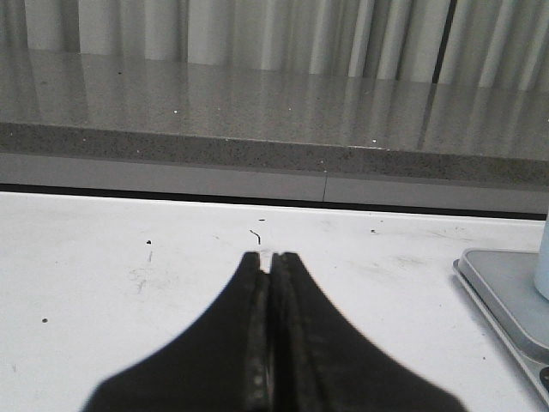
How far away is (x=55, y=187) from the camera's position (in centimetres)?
58.0

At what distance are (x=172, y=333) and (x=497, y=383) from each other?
0.27m

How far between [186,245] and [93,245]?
0.329 ft

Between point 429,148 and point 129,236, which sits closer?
point 129,236

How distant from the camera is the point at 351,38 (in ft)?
3.73

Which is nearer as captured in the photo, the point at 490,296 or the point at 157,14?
the point at 490,296

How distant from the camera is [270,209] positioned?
1.919ft

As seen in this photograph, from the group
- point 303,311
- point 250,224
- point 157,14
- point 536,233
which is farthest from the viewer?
point 157,14

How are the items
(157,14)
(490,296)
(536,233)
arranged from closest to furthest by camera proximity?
(490,296)
(536,233)
(157,14)

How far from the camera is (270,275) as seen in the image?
123mm

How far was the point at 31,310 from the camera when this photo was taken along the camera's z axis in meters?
0.37

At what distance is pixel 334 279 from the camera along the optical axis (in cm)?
44.8

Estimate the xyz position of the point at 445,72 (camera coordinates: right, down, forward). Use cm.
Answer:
(47.0, -31.5, 116.8)

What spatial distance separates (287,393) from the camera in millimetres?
76

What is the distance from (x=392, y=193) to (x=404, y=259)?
0.14m

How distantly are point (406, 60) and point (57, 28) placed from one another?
0.91m

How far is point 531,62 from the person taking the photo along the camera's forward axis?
3.809 feet

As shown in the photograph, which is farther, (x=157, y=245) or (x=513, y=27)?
(x=513, y=27)

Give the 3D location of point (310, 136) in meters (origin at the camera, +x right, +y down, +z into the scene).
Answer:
(0.051, -0.072, 0.594)

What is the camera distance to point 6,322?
1.149ft

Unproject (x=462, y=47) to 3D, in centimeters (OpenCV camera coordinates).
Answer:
(51.0, -37.8, 115.2)

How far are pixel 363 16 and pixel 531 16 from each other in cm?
46.0

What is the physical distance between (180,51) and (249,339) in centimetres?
117.1
